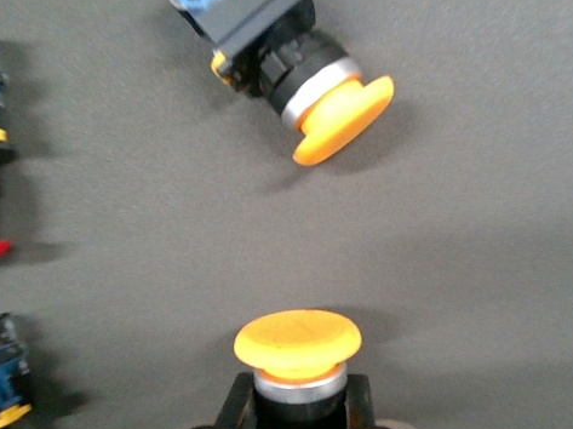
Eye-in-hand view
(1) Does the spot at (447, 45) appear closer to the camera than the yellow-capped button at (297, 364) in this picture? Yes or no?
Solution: No.
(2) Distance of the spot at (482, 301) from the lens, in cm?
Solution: 17
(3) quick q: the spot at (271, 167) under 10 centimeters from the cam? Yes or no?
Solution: No.
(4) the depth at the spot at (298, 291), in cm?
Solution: 17
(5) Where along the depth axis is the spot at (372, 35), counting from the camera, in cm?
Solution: 16
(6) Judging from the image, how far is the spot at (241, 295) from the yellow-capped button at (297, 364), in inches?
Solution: 2
